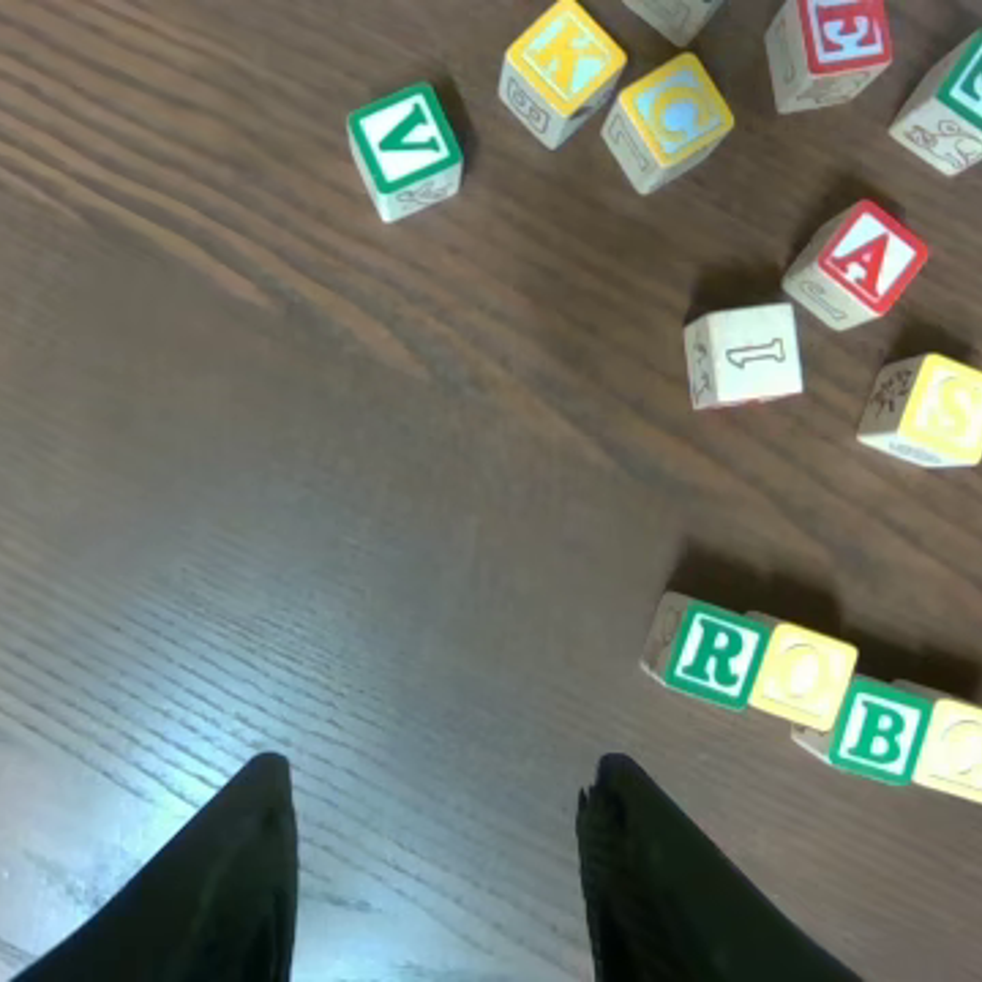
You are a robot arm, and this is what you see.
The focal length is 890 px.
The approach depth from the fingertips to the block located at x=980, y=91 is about 253 mm.
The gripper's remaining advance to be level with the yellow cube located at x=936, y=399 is 206 mm.
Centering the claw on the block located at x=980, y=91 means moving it 184 mm to the right and 63 mm up.
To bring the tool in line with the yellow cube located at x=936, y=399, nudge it right.
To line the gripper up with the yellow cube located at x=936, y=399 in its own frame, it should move 168 mm to the right and 29 mm down.
